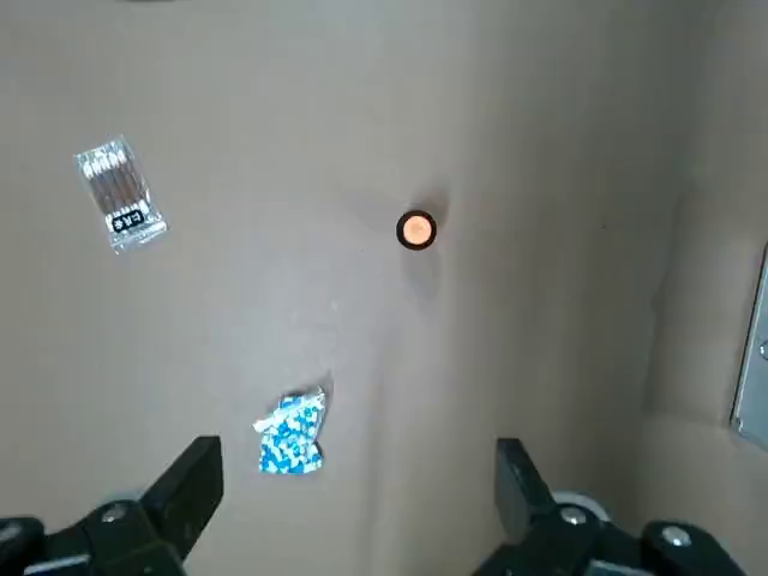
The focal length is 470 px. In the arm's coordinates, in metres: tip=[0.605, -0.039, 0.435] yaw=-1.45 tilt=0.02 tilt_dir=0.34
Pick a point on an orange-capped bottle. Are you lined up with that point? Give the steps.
Orange-capped bottle: pixel (417, 229)
Going straight down, the gripper lands at: (387, 298)
Offset right in the picture: about 0.033 m
Offset up in the picture: about 0.084 m
Picture right, in the arm's axes = (cos(yaw), sin(yaw)) = (cos(-1.45), sin(-1.45)) = (0.121, -0.993)
Picture up, in the arm's axes = (-sin(yaw), cos(yaw)) = (0.993, 0.121)
Move = offset right * picture right + offset up * picture up = 0.033 * (0.121, -0.993) + 0.084 * (0.993, 0.121) = (0.087, -0.023) m
Goal = tip + move = (0.605, -0.039) + (0.087, -0.023) = (0.692, -0.062) m
Length of the move = sqrt(0.087^2 + (-0.023)^2) = 0.090 m
Lined up (within 0.02 m)? 0.090 >= 0.02, so no
